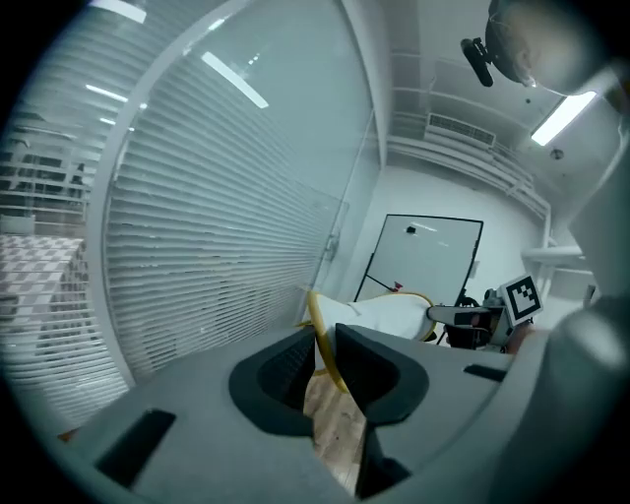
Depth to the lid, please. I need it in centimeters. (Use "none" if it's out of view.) none
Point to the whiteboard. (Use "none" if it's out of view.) column 424, row 258
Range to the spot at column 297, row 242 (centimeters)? 76.9
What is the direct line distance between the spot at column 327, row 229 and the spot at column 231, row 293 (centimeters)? 75.1
